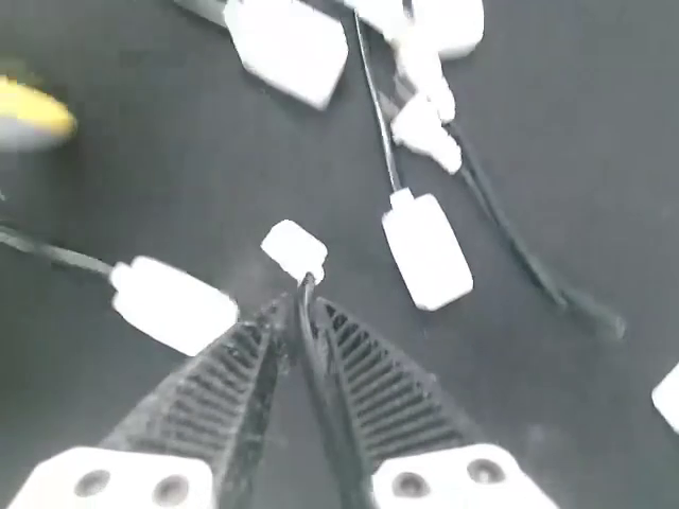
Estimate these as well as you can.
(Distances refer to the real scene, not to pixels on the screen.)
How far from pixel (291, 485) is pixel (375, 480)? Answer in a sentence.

The segment joining pixel (375, 480) and pixel (291, 485) has a length of 0.202 m.

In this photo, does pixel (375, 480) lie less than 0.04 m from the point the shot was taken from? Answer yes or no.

no

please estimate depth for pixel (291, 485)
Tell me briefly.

The picture puts pixel (291, 485) at a depth of 0.254 m.

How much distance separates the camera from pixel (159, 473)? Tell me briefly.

The camera is separated from pixel (159, 473) by 0.074 m.

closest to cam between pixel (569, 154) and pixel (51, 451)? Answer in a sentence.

Looking at pixel (569, 154) and pixel (51, 451), the camera sits closer to pixel (51, 451).

